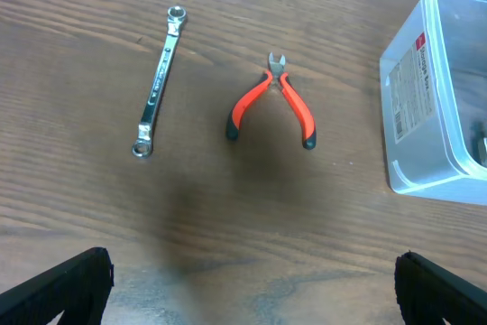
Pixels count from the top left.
<question>In the wrist-mounted camera's frame, is an up or a down shift needed to point at the container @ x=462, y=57?</question>
<answer>Up</answer>
<question>Along the line the hand is pointing, how far ahead of the fingertips does the pliers lie? Use cm.</question>
<answer>Approximately 24.3 cm</answer>
<question>How far left or right should I steer the arm to line up with the wrench @ x=175, y=26? Use cm.</question>
<answer>Left by 8.1 cm</answer>
<question>How far is the white label from the tool's pointing line, up or down, in the wrist camera image? Use cm.</question>
<answer>Up by 2.9 cm</answer>
<question>Would you say the end effector should go up or down, in its camera view, to point directly at the wrench @ x=175, y=26?</question>
<answer>Up</answer>
